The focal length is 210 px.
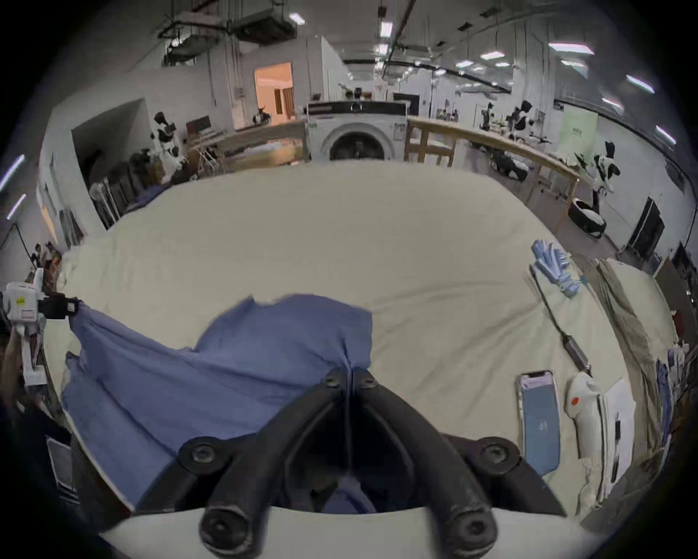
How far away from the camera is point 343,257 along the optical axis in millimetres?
340

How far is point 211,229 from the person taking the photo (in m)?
0.43

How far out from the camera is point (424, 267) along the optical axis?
0.32 meters

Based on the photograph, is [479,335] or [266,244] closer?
[479,335]

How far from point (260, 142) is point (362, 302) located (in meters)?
1.49

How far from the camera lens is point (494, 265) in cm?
32.4

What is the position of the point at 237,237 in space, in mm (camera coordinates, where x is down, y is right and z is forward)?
(-91, -241, 399)

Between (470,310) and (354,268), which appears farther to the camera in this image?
(354,268)

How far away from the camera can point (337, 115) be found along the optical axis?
3.094 feet

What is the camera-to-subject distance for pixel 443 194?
540 mm

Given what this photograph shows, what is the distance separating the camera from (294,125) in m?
1.03

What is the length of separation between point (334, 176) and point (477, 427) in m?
0.71

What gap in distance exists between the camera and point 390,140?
41.06 inches

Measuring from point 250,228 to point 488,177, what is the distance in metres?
0.96

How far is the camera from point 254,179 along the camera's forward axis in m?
0.68

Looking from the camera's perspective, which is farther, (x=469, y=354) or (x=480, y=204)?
(x=480, y=204)

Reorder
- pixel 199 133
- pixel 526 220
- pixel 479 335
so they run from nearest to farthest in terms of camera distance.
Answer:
pixel 479 335
pixel 526 220
pixel 199 133

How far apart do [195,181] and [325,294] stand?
3.656 feet

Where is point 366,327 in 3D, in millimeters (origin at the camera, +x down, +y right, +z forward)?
(57, 21, 240)

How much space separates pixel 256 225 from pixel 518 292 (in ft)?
1.77

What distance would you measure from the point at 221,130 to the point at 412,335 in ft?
20.70

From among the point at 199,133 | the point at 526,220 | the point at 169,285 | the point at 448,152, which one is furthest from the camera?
the point at 199,133

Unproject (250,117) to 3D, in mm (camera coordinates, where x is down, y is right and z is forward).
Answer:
(-4650, -2842, 4301)
